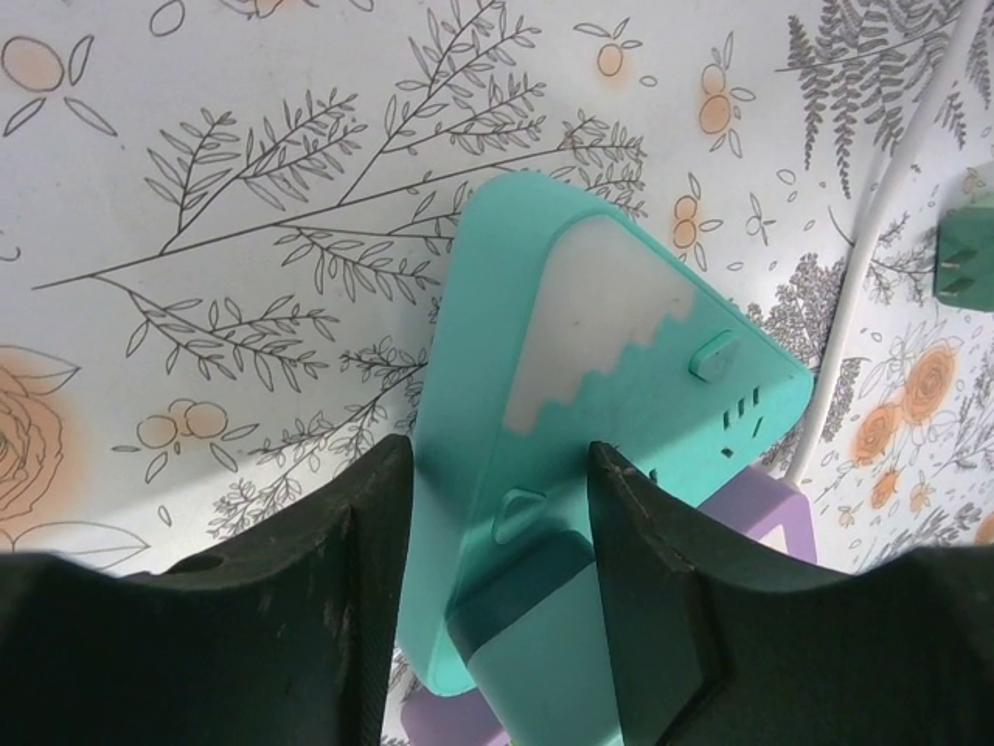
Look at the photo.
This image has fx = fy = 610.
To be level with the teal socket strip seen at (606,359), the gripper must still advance 0.9 cm.
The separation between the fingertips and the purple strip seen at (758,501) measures 11.9 cm.
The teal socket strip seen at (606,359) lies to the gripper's right.
